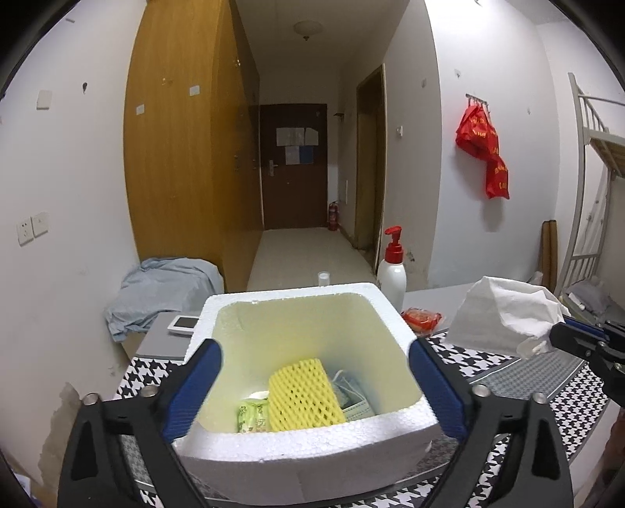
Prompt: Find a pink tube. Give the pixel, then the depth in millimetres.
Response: I can't see the pink tube here.

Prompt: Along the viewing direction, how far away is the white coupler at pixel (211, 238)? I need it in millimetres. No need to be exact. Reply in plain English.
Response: I can't see the white coupler here.

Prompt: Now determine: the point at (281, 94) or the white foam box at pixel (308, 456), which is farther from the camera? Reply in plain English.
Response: From the camera's viewpoint, the farther of the point at (281, 94) and the white foam box at pixel (308, 456) is the point at (281, 94).

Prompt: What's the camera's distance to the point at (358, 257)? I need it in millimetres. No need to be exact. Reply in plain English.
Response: The depth of the point at (358, 257) is 2737 mm.

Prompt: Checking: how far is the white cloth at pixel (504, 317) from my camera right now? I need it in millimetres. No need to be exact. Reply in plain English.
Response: In this image, the depth of the white cloth at pixel (504, 317) is roughly 118 mm.

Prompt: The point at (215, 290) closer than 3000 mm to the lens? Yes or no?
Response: Yes

